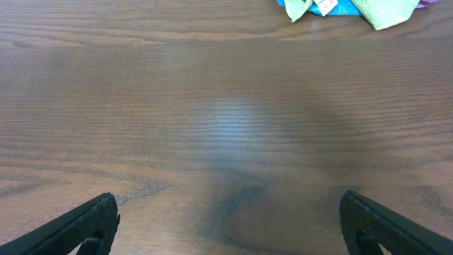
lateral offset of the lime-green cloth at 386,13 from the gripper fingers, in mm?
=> 188 right
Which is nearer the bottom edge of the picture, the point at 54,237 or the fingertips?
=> the point at 54,237
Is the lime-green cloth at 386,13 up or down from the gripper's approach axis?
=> up
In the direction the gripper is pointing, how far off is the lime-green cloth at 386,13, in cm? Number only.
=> 22.7
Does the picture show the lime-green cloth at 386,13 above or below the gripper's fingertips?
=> above
